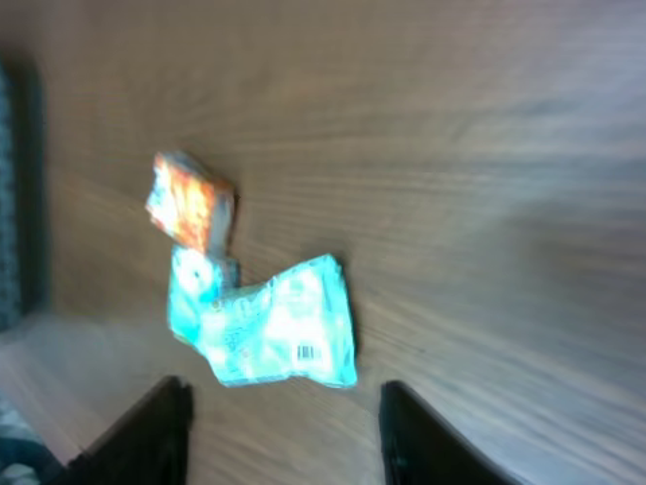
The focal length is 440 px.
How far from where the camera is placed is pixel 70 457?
1.901ft

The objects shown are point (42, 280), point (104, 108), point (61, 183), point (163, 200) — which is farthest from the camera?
point (42, 280)

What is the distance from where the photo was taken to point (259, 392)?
13.55 inches

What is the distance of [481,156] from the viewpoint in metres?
0.226

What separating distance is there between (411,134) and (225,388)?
0.258 metres

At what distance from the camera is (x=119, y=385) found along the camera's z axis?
47.2 cm

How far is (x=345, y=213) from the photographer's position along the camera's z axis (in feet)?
0.906

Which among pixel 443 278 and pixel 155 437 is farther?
pixel 443 278

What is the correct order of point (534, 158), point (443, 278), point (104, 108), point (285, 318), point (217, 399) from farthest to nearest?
point (104, 108) > point (217, 399) > point (285, 318) > point (443, 278) > point (534, 158)

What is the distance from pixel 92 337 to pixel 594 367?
490 millimetres

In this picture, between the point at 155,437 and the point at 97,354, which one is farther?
the point at 97,354

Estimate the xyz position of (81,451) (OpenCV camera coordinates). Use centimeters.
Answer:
(-31.9, 27.7, 55.5)

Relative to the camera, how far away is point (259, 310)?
28.9 centimetres

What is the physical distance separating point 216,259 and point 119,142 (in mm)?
177

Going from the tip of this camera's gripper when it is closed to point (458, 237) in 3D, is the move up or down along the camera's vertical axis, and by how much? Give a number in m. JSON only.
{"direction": "up", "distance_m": 0.037}

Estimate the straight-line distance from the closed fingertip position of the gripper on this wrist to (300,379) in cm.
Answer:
23.2

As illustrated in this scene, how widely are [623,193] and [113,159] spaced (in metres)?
0.406

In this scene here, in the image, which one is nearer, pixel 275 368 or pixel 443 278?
pixel 443 278

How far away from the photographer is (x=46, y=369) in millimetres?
587

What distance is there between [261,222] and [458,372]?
0.164 meters

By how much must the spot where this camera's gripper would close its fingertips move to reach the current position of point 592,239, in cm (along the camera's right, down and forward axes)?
(12.8, -3.6, 11.0)

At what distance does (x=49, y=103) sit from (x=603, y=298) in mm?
547

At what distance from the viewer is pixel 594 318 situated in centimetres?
20.9

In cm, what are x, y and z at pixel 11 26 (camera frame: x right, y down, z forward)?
(-38.0, -26.4, 50.4)

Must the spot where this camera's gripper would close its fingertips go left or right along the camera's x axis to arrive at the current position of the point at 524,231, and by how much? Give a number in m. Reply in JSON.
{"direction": "right", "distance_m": 0.105}

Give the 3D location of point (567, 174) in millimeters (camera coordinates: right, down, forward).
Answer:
(112, -31, 207)

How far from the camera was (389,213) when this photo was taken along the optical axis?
259 millimetres
